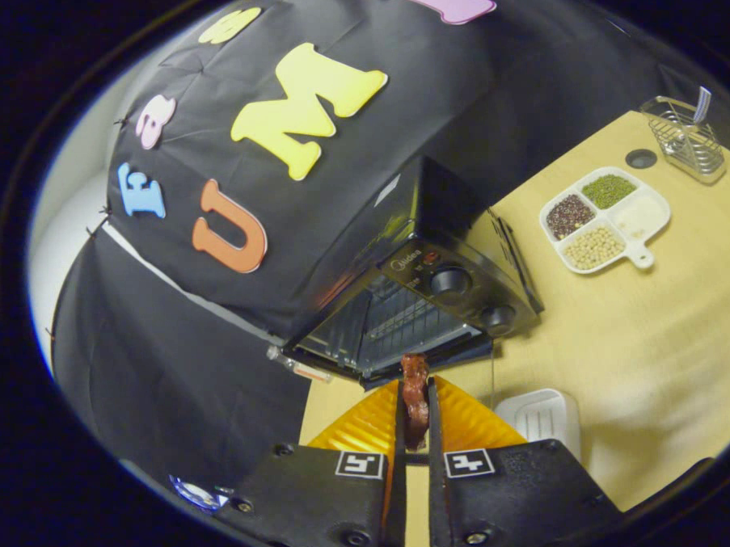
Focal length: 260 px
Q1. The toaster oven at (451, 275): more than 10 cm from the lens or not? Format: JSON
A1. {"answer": true}

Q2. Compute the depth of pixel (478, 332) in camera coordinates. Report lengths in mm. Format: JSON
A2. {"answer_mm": 289}

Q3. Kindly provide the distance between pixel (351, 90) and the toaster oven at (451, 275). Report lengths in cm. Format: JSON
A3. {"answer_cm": 53.0}

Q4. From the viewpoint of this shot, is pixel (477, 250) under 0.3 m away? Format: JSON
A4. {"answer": true}

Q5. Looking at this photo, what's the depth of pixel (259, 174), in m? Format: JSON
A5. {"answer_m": 0.616}

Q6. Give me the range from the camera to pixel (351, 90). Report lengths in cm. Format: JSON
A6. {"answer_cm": 42.9}

